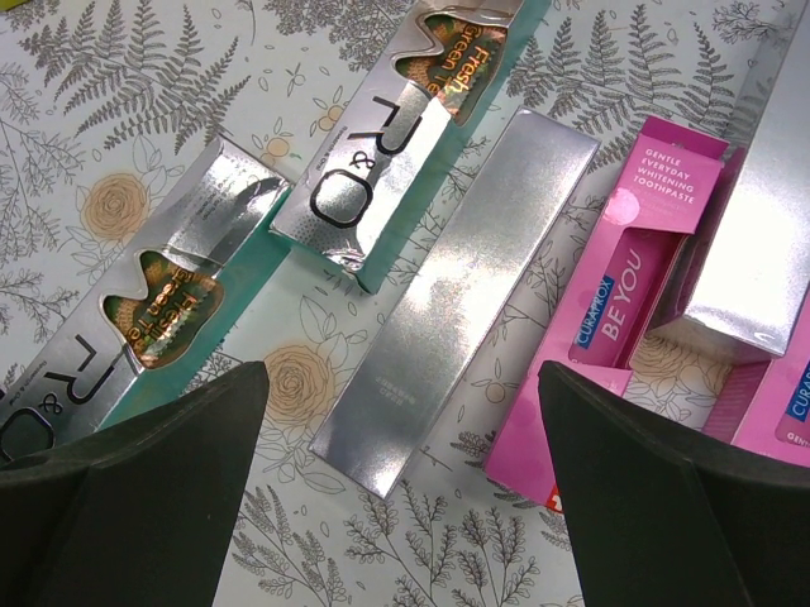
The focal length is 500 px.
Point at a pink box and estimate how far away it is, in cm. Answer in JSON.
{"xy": [653, 209], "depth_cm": 20.3}
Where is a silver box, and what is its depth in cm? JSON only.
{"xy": [384, 416], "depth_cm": 19.2}
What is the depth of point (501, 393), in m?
0.23
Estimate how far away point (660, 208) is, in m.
0.20
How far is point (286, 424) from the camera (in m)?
0.24
